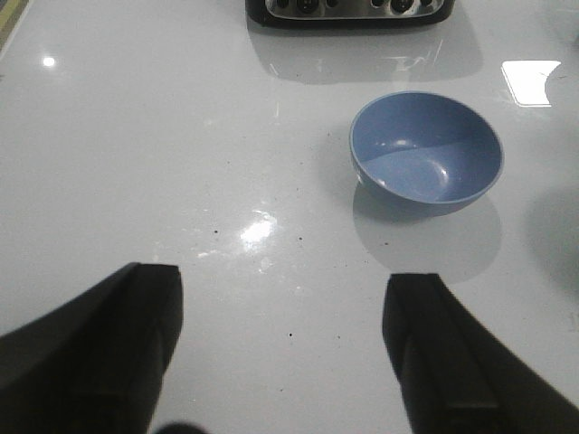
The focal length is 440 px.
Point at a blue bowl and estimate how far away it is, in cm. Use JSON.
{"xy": [427, 155], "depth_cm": 45.1}
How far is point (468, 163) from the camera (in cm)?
42.3
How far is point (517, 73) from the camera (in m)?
0.533
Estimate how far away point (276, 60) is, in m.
0.550
